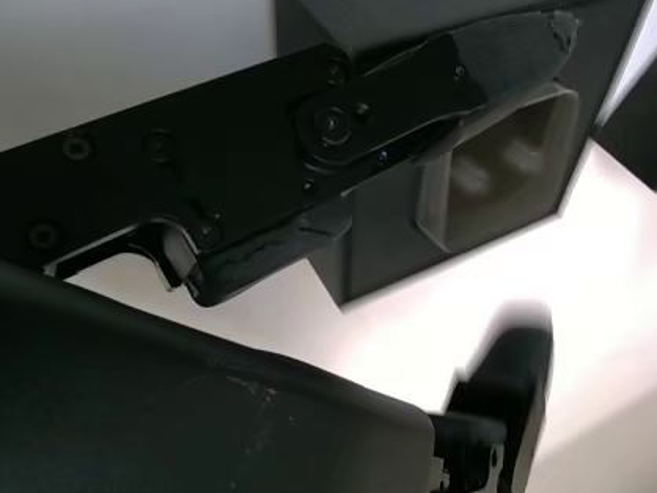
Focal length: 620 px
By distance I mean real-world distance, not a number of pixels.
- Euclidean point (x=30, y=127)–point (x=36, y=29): 0.8 in
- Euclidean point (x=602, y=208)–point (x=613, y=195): 0.3 in
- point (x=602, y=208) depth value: 11.7 in
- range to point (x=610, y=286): 15.1 in
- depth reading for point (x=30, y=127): 5.2 in
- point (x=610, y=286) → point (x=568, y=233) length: 4.5 in
